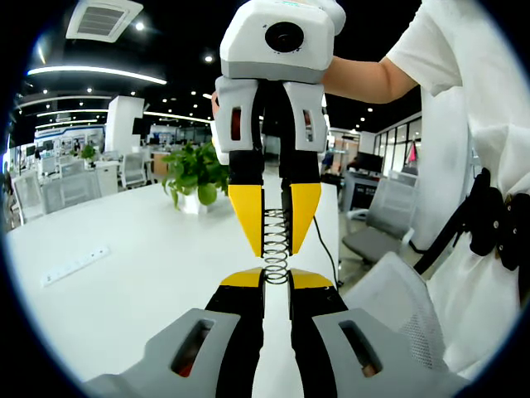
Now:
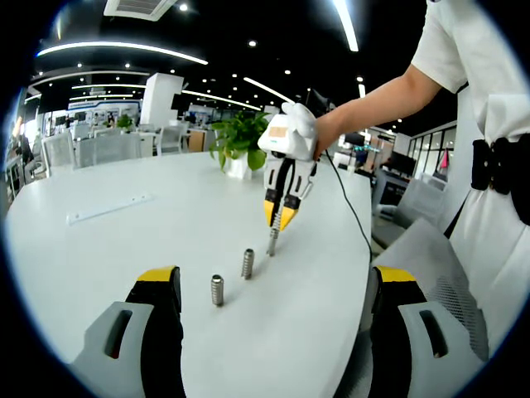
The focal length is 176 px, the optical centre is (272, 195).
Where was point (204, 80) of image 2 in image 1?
[164, 100]
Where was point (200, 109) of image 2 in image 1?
[164, 129]
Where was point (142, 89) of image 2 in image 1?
[105, 114]
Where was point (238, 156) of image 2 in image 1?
[189, 192]
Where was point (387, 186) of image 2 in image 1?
[356, 188]
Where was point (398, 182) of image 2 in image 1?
[367, 182]
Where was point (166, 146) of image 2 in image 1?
[130, 174]
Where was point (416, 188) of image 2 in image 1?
[386, 188]
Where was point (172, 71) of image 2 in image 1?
[133, 93]
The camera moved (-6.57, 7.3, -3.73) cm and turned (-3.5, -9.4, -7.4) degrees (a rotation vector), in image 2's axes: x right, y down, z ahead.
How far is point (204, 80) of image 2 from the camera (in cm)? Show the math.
In image 1: (164, 100)
Lens distortion: too large to triangulate
Estimated depth ~ 479.7 cm
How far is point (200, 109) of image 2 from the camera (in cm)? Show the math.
In image 1: (164, 129)
Lens distortion: too large to triangulate
Estimated depth ~ 539.3 cm
